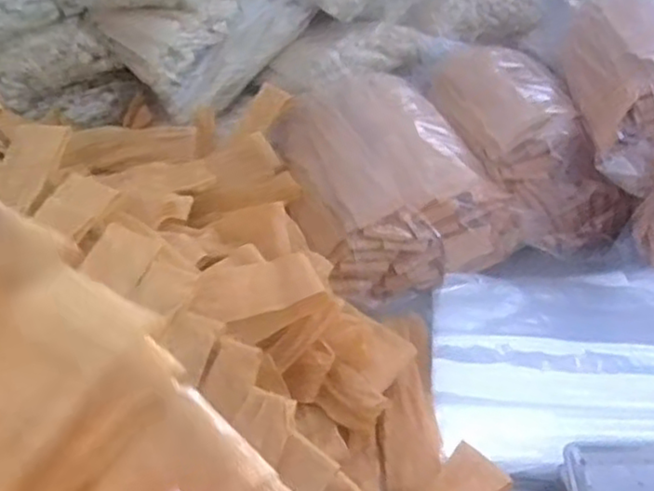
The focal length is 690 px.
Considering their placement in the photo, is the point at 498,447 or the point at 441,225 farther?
the point at 441,225

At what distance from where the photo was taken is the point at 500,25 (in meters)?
1.465

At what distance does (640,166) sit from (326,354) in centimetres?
54.5

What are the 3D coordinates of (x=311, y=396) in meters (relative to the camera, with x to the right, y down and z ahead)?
(-0.020, 0.197, 0.902)

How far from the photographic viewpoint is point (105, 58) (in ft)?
5.042

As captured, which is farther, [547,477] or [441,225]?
[441,225]

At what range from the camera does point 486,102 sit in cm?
121.9

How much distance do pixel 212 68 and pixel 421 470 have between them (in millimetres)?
938

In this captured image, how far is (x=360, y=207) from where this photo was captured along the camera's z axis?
1.062 meters

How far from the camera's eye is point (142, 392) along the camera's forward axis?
1.478ft

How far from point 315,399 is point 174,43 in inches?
32.38

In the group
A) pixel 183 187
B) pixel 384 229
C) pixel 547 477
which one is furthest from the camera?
pixel 183 187

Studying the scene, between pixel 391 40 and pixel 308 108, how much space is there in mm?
272

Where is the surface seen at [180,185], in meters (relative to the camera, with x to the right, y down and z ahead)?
(-0.248, -0.101, 1.195)

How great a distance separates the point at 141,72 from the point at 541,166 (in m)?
0.824

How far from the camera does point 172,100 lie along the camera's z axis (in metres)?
1.424

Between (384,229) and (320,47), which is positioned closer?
(384,229)

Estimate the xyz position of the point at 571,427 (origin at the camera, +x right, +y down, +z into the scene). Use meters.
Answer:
(0.334, 0.248, 0.915)

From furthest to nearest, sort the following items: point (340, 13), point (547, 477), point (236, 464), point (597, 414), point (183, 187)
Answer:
1. point (340, 13)
2. point (183, 187)
3. point (597, 414)
4. point (547, 477)
5. point (236, 464)

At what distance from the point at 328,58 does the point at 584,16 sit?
18.67 inches

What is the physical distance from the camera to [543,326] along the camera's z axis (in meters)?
1.085

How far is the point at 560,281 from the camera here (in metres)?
1.130

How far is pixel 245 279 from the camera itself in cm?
92.4
